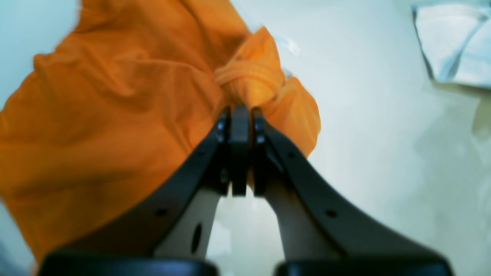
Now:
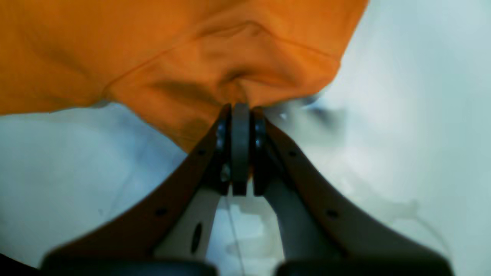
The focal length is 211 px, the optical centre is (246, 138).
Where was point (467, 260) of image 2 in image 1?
out of view
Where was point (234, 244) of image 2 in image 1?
out of view
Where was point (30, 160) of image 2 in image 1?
out of view
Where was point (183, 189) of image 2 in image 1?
on the gripper
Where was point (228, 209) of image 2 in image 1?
out of view
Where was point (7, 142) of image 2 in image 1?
out of view
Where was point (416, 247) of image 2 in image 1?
on the gripper
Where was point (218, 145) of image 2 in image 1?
on the gripper
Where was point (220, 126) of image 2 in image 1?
on the gripper
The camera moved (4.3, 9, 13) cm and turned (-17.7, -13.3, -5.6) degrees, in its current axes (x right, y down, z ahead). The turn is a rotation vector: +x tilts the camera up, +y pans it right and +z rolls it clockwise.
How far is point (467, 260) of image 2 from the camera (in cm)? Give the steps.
Match in image 1: out of view, so can't triangulate
Depth by eye ≈ 15.6 cm
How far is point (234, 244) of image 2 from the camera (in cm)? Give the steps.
Match in image 1: out of view, so can't triangulate
Depth by eye ≈ 19.5 cm
